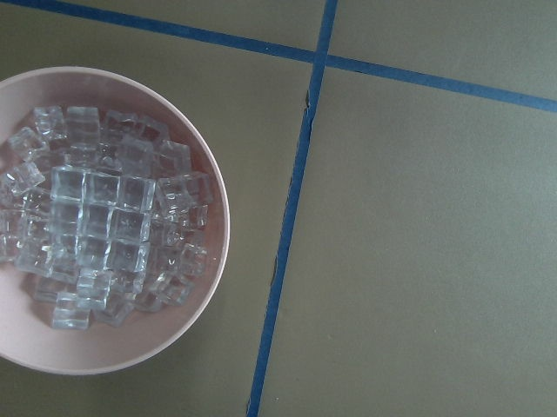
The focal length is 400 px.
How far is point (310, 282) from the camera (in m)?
0.365
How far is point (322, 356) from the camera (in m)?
0.370
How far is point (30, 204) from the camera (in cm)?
30.8
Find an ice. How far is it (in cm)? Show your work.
Location: (26, 142)
Edge pixels: (15, 152), (38, 135)
Apparent size = sqrt((38 - 15)^2 + (152 - 135)^2) = 29 px
Real size: about 2.2 cm
Distance from the camera = focal length * real size / apparent size = 400 * 2.2 / 29 = 30.3 cm
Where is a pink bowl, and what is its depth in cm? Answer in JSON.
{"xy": [101, 349], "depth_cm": 29.0}
